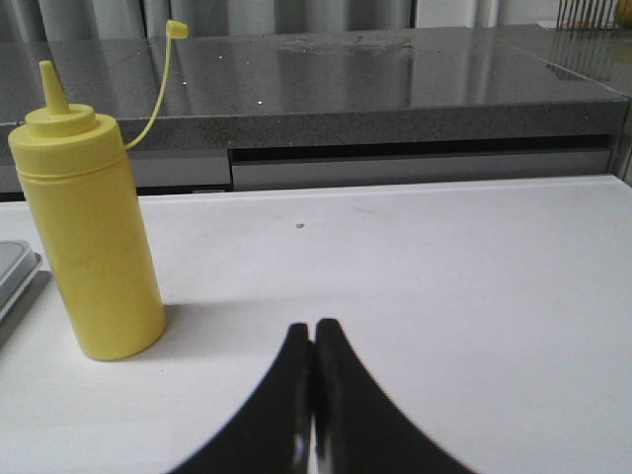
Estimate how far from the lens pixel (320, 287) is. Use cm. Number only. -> 41.7
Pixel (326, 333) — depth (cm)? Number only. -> 10.6
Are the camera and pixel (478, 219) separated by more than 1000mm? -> No.
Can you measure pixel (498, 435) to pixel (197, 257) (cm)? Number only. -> 29.8
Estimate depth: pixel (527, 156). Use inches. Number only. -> 23.1
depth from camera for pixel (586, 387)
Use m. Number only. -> 0.311
